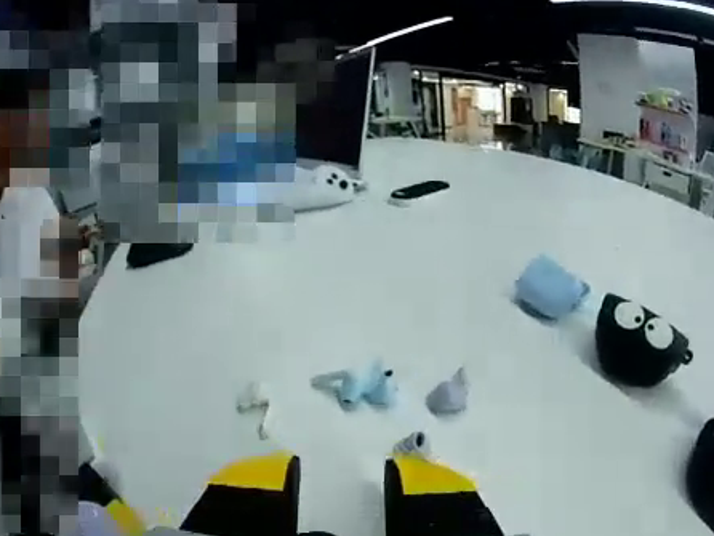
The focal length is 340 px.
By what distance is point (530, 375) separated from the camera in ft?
0.566

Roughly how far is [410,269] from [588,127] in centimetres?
500.2

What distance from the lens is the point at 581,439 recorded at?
0.126m

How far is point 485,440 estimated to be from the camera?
0.454 ft

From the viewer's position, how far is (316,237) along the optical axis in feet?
1.289

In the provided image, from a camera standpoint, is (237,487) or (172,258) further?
(172,258)

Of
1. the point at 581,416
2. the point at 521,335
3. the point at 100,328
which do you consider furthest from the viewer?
the point at 100,328

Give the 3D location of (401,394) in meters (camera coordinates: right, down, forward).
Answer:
(0.024, 0.068, 0.173)

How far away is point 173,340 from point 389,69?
5.859 metres

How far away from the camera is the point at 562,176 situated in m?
0.672

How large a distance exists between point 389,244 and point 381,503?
10.67 inches

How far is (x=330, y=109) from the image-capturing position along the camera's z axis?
626 mm

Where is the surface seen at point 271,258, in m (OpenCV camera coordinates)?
(-0.091, -0.011, 0.352)

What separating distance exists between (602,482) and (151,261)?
0.484 m

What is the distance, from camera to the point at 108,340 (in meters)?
0.234

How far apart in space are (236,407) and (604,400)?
0.212 meters

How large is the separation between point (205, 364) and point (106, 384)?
0.084 metres

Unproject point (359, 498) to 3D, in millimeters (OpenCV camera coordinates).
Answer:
(2, 97, 119)

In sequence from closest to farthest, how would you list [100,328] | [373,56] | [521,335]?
1. [521,335]
2. [100,328]
3. [373,56]

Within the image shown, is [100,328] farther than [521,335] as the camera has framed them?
Yes

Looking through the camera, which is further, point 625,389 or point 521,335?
point 521,335

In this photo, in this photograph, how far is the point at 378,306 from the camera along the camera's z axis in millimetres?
253

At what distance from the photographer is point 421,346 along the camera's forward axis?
0.679 ft
